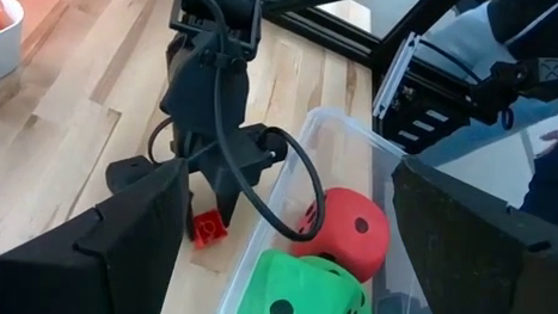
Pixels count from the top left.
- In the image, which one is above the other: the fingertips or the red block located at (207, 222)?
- The fingertips appear above the red block located at (207, 222) in the image.
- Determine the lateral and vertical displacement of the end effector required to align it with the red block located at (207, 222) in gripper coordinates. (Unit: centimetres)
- Shift 6 centimetres left and 21 centimetres down.
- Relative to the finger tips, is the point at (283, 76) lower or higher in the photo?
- The point at (283, 76) is higher in the photo.
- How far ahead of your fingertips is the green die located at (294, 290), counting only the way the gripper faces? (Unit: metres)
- About 0.13 metres along the axis.
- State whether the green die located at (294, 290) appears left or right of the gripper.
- That's right.
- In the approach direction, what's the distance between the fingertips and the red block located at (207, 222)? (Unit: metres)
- 0.26 metres ahead.
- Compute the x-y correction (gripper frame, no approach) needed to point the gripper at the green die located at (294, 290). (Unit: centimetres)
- Move the gripper 2 centimetres right and 18 centimetres down.
